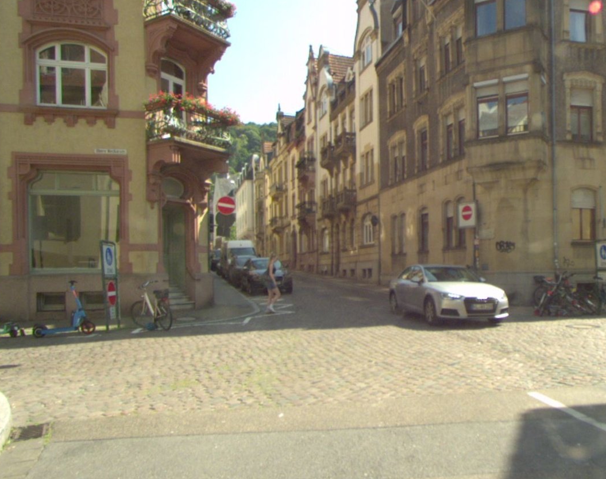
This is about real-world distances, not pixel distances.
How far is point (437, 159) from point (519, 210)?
5632 mm

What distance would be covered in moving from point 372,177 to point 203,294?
49.5 feet

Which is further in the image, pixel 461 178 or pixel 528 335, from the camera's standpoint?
pixel 461 178

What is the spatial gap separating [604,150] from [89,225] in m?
18.9

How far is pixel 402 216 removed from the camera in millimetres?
24894

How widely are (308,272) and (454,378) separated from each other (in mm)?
36344

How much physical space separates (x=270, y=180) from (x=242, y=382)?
58.5 m

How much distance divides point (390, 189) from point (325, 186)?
13.8 m

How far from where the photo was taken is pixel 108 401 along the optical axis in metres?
6.96

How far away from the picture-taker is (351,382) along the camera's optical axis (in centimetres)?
708

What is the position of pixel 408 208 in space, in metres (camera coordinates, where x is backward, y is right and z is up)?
(-24.01, 5.10, 1.44)

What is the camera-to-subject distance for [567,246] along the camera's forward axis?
16217 millimetres

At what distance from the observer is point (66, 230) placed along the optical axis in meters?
21.7

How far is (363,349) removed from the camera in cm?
956

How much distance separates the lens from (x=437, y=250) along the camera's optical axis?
20906 mm

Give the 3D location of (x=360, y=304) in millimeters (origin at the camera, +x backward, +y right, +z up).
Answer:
(-18642, 2225, -2323)

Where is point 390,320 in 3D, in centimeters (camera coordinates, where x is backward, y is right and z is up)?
(-1385, 249, -218)

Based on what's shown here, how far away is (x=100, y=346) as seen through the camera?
39.0ft

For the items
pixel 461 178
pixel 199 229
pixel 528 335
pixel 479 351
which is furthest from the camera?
pixel 461 178

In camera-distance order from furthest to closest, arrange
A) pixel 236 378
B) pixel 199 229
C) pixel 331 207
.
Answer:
1. pixel 331 207
2. pixel 199 229
3. pixel 236 378

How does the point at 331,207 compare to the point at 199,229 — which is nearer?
the point at 199,229

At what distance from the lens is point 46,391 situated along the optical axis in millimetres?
7805

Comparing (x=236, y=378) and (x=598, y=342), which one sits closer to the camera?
(x=236, y=378)
